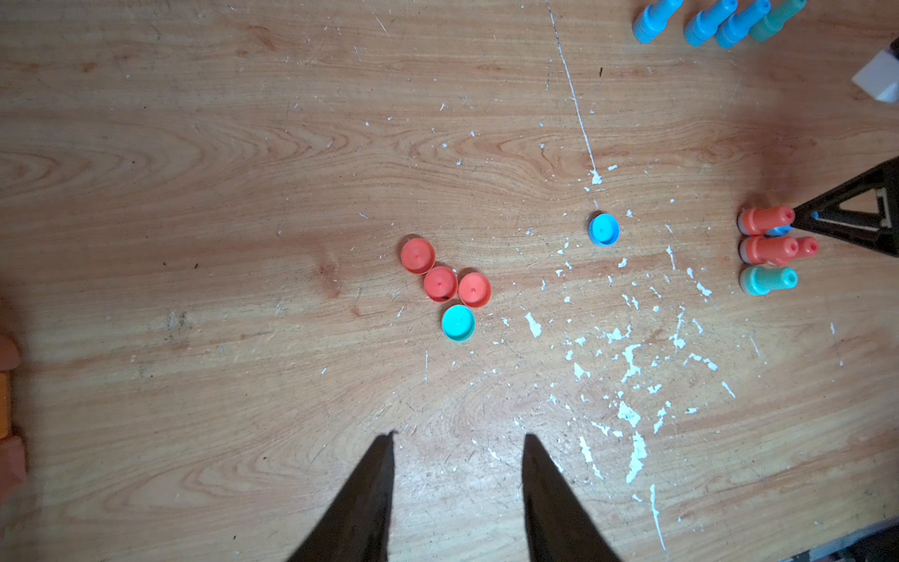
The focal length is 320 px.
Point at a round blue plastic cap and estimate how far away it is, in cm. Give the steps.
Location: (460, 322)
Opposite edges: (446, 310), (471, 336)
Apparent span = sqrt((471 - 446)^2 + (336 - 310)^2) = 36 px
True span ≈ 2.7 cm
Distance from the camera = focal length * true span / apparent span = 320 * 2.7 / 36 = 24.0 cm
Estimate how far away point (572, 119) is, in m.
0.289
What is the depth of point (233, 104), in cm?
23.6
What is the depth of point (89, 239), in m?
0.210
